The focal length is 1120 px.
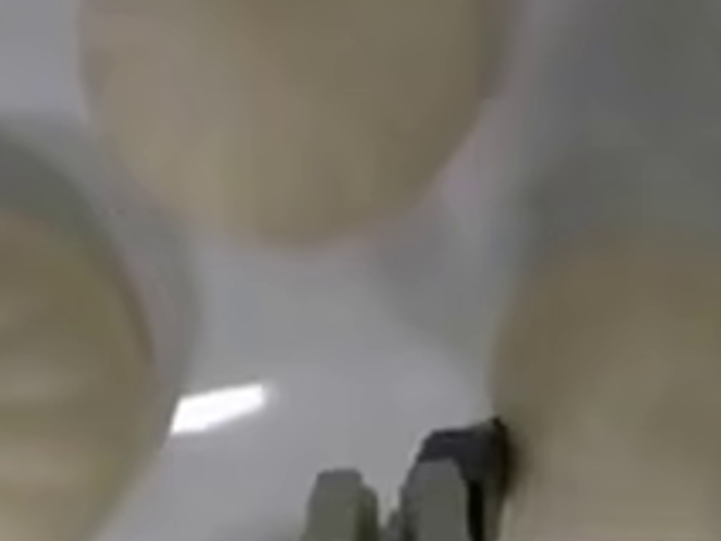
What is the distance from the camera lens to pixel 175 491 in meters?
0.271

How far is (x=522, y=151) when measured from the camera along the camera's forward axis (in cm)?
25.4

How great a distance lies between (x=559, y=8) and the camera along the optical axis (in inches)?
9.78

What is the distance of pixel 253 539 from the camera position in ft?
0.920

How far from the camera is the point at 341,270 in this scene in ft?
0.857

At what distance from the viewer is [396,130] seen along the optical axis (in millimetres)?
246

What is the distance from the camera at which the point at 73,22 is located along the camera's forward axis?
259 millimetres

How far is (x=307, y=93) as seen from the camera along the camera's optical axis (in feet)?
0.798

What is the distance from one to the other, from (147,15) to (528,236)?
9.6 centimetres

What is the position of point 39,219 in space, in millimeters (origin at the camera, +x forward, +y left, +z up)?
(265, 68, 12)

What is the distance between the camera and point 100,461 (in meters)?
0.260

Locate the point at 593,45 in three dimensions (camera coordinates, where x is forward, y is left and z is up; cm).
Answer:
(24.9, -5.3, 5.1)

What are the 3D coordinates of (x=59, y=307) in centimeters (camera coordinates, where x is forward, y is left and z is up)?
(25.8, 6.2, -0.7)
